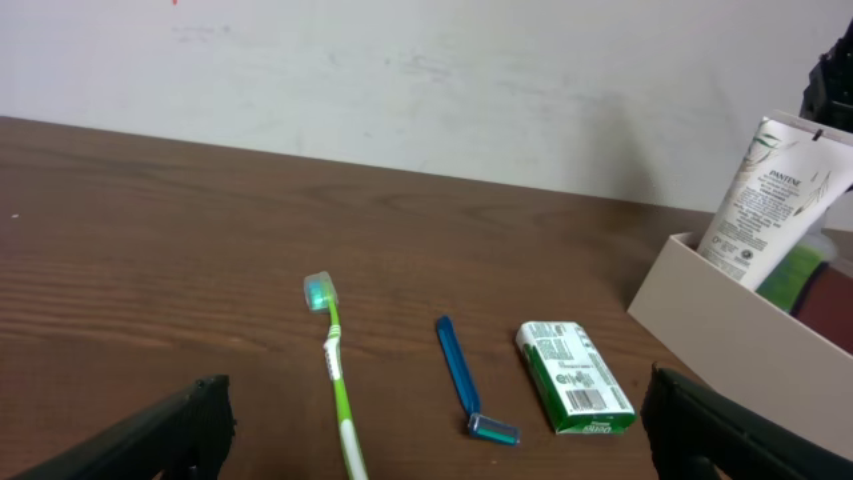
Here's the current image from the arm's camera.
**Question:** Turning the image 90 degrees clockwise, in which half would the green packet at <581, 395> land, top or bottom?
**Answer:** Bottom.

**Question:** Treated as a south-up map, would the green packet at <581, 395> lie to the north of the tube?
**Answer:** Yes.

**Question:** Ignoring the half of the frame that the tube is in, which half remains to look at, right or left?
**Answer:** Left.

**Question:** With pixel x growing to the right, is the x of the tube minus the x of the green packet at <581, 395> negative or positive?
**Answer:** Positive.

